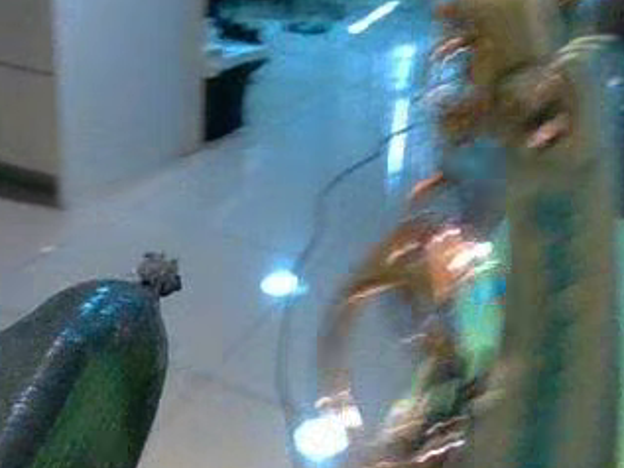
Query: Range to the spot at (10, 347)?
Result: 3.0 inches
Query: what depth is the spot at (119, 303) at
Result: 3.5 inches
Query: From the camera, how far is the spot at (473, 439)?
Result: 3.2 inches
Query: Is the spot at (583, 118) at less than 2 inches from the camera?
Result: No
Query: Between the spot at (514, 91) and the spot at (48, 437), how far is it?
Result: 2.1 inches
Query: How far off is the spot at (514, 91) from whoever took this picture?
Result: 3.0 inches
